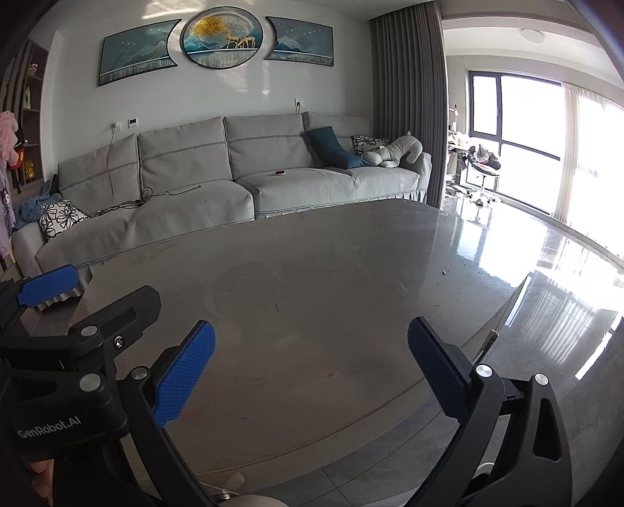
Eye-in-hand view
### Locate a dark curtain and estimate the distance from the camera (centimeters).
(405, 101), 199cm

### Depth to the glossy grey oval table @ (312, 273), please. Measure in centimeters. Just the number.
48

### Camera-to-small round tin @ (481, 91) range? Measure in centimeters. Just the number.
small round tin not visible

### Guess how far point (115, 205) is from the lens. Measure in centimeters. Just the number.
122

